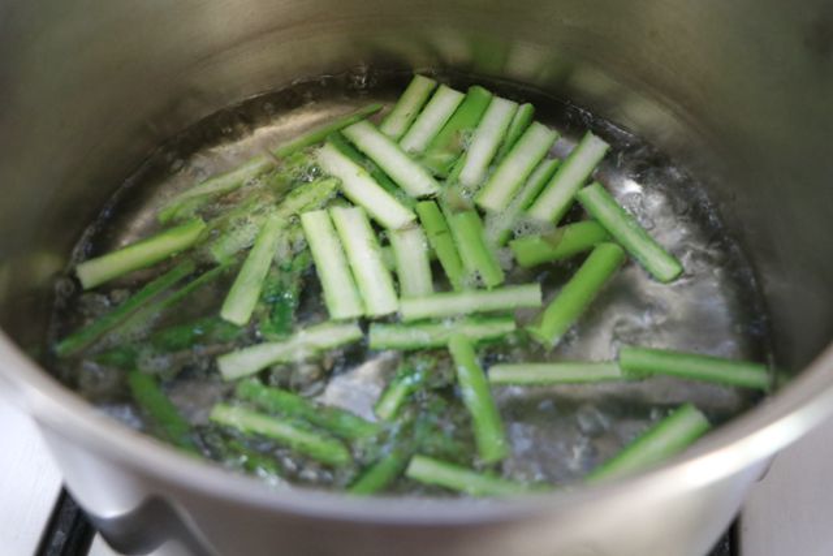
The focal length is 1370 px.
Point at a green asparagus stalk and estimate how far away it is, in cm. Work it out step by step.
Location: (694, 367)
Edges: (620, 357), (769, 378)
Size in pixels = sqrt((769 - 620)**2 + (378 - 357)**2) = 150 px
True size ~ 3.8 cm
Depth = focal length * true size / size in pixels = 1370 * 3.8 / 150 = 34.7 cm
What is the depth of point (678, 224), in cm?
39.5
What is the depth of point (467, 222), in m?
0.370
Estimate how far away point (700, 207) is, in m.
0.400
